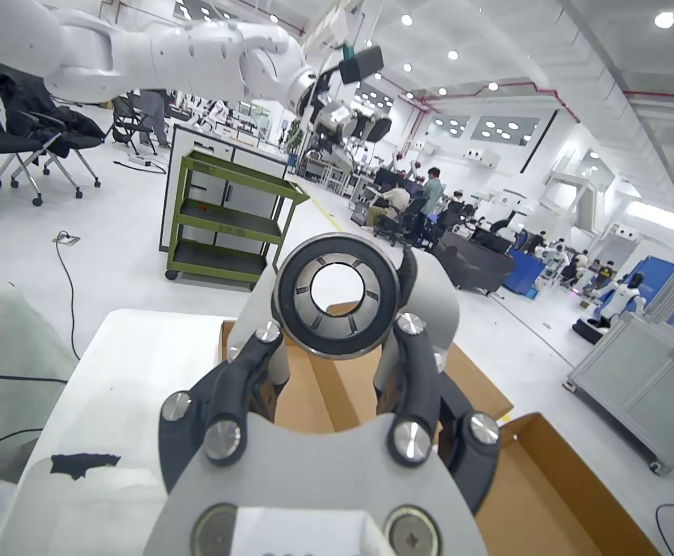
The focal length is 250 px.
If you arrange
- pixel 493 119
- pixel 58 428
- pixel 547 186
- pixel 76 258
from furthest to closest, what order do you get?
pixel 493 119, pixel 547 186, pixel 76 258, pixel 58 428

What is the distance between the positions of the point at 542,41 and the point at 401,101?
128.87 inches

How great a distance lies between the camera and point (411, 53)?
16.728ft

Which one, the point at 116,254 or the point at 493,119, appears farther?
the point at 493,119

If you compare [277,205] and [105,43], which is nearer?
[105,43]

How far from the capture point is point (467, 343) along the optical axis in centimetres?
213.2

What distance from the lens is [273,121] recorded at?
5.123 meters

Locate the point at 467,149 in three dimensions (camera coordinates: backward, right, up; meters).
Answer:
(-5.964, 3.403, 2.947)

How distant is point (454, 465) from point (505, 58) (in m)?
6.179

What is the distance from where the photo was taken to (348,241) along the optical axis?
0.110 meters

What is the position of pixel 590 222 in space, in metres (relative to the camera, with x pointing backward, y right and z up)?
(-4.424, 4.994, 0.916)

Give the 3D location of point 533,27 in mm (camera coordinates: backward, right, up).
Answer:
(-3023, 2827, 3347)

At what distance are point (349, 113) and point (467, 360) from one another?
1.658ft

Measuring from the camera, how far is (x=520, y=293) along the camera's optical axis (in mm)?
3931

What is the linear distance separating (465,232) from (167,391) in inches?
152.84

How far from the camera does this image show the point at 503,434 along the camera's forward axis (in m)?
0.316

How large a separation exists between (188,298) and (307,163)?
4491mm

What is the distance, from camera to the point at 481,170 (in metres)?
5.750

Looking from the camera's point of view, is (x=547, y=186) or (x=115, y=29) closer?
(x=115, y=29)

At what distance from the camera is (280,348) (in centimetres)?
9.1

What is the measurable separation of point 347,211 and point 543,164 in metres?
4.321

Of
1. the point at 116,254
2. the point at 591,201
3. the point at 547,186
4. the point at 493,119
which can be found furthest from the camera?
the point at 493,119

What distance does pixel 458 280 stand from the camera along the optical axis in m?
3.154
